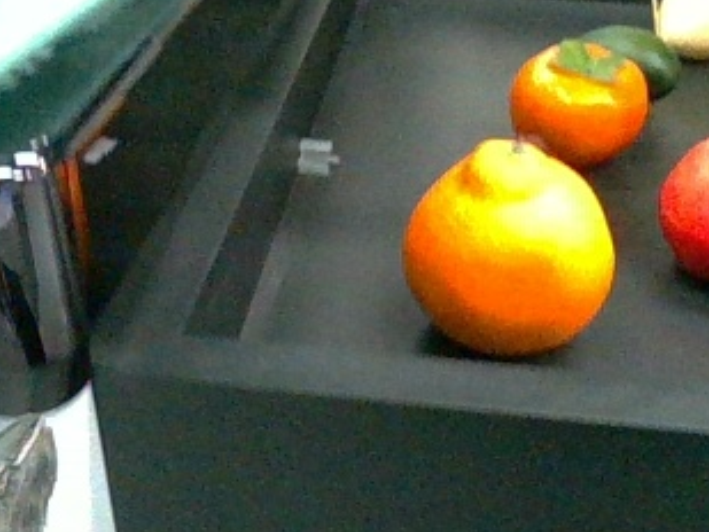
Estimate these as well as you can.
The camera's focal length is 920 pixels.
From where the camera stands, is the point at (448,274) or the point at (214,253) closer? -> The point at (214,253)
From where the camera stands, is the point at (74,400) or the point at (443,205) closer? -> The point at (74,400)
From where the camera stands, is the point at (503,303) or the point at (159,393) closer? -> The point at (159,393)
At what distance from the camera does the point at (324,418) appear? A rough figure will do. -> About 274 mm
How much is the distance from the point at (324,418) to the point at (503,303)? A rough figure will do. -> About 133 mm
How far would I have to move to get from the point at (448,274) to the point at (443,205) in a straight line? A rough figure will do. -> About 30 mm
